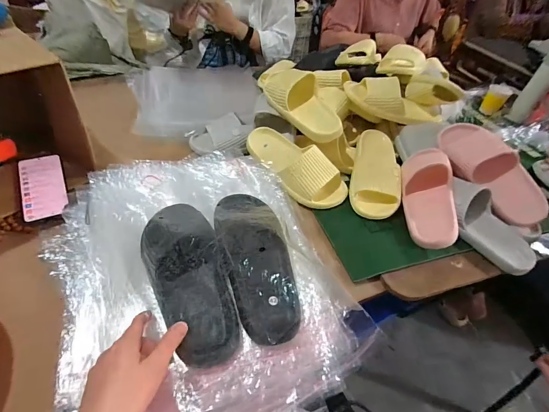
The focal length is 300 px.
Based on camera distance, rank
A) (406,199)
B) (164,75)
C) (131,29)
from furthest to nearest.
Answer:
1. (131,29)
2. (164,75)
3. (406,199)

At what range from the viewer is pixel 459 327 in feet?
4.29

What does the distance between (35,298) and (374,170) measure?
69.1 cm

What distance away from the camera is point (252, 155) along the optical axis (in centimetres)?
67.3

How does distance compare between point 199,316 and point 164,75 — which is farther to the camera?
point 164,75

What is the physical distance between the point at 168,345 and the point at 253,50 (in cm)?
119.0

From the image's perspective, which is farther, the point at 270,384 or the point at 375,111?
the point at 375,111

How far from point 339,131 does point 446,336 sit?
47.77 inches

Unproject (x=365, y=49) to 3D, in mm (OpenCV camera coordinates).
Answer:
(262, -449, 865)

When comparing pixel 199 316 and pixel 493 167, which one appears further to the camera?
pixel 493 167

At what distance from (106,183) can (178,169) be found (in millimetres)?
135

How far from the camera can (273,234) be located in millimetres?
455

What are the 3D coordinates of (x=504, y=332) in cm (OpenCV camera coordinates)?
(90.0, 49.2, 117.8)

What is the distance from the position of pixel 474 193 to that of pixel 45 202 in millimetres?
837

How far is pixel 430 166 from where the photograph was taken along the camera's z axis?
604mm

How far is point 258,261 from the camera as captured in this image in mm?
443

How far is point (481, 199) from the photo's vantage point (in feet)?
1.99

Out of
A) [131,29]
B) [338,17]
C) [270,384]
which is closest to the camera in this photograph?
[270,384]

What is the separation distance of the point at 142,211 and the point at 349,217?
0.40 metres

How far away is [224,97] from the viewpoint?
4.576 feet

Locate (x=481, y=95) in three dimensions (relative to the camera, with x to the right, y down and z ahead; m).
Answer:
(0.840, -0.451, 1.227)

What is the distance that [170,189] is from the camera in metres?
0.58

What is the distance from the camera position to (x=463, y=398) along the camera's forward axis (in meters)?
1.32
